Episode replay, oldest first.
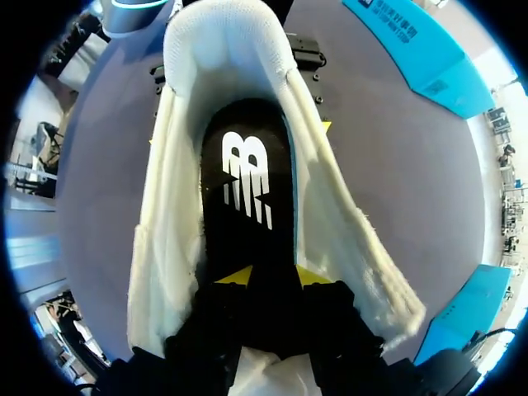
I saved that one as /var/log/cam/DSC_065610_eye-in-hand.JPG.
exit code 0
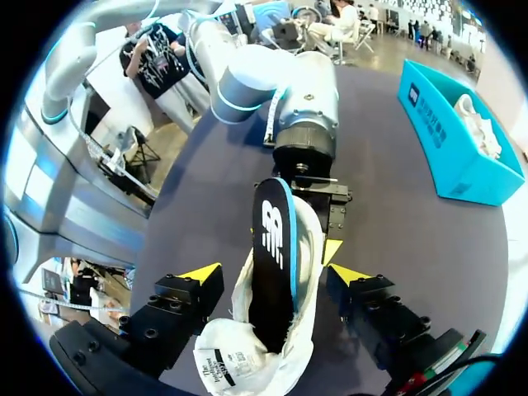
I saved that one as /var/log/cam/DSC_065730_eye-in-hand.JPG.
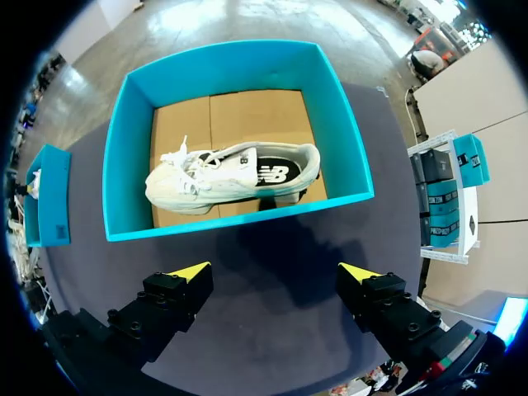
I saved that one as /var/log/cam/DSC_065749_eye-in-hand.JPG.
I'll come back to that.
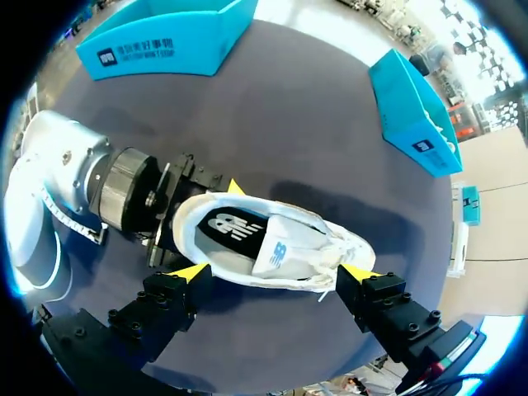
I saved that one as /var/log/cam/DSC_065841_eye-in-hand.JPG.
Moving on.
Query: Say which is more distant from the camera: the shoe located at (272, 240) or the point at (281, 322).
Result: point at (281, 322)
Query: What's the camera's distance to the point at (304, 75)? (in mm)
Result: 304
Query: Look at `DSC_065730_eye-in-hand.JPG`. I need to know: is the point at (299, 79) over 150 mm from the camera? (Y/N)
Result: Y
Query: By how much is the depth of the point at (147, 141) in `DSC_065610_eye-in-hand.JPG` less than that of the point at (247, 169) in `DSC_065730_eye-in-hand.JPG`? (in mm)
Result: 212
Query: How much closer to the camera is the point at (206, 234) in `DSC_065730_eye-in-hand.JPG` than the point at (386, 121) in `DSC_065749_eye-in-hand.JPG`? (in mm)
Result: 91
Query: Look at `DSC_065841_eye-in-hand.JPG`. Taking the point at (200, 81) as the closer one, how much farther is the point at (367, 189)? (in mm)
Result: 78
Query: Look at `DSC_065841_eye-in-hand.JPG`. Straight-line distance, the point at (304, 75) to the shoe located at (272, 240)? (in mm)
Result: 353
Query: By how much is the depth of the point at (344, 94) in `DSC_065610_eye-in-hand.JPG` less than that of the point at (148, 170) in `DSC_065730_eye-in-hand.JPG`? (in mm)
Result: 1623
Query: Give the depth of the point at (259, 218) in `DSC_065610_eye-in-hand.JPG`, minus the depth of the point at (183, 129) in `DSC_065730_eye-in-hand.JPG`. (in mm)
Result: -1276
